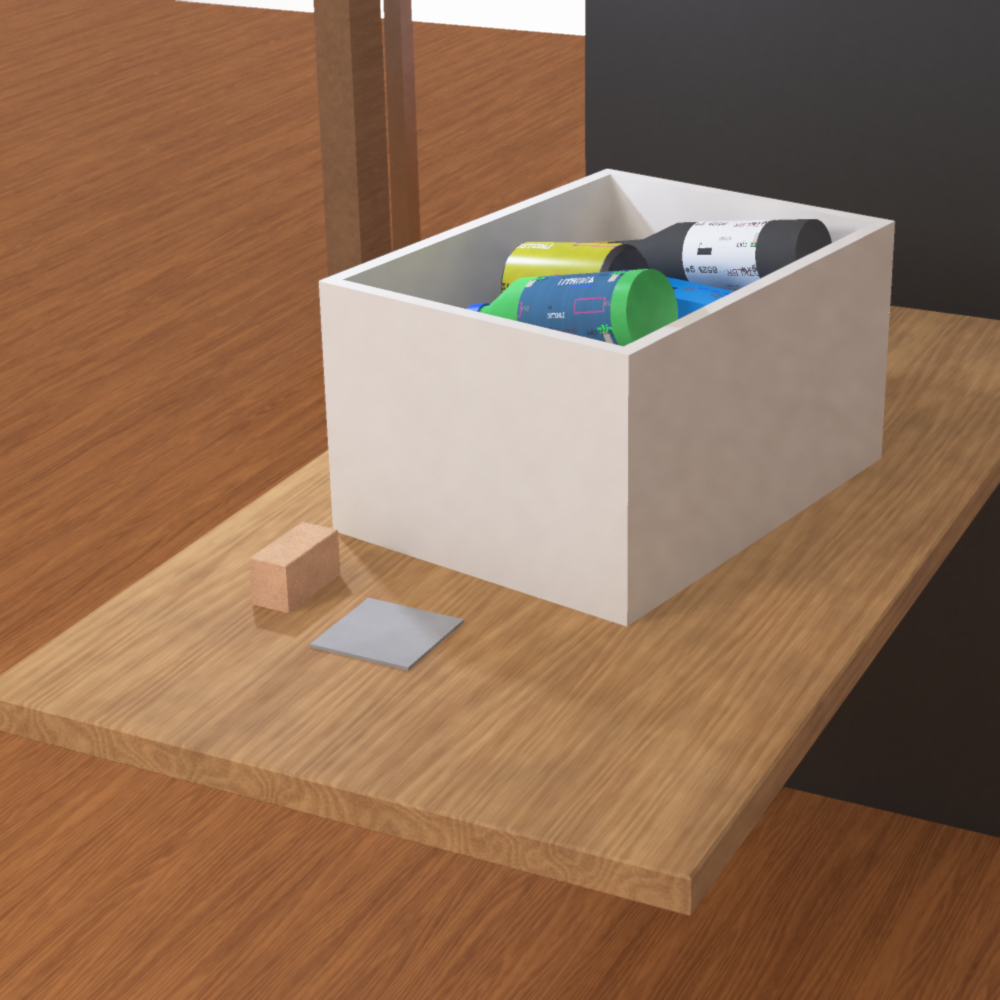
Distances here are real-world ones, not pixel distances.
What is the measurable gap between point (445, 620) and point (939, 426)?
58.7 centimetres

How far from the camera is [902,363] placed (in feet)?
7.021

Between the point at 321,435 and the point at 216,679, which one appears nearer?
the point at 216,679

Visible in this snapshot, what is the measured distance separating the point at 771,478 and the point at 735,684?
0.879 feet

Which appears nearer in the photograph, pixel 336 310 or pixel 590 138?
pixel 336 310

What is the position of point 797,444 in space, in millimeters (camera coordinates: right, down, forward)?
(248, -46, 1788)

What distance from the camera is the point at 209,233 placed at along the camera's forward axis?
15.517ft

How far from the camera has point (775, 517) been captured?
5.864 ft

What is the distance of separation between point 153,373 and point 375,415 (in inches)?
89.74

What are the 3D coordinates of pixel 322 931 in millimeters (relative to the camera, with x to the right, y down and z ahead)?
(-194, 471, 2346)

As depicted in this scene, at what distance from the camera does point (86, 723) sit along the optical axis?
152.3cm

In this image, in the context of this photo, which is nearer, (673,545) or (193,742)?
(193,742)

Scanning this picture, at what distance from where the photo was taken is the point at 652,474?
63.49 inches

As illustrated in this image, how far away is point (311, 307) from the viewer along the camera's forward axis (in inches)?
167.66

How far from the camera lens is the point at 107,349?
4060 mm

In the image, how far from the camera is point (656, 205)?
196.6 centimetres

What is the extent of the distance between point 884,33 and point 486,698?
0.984m
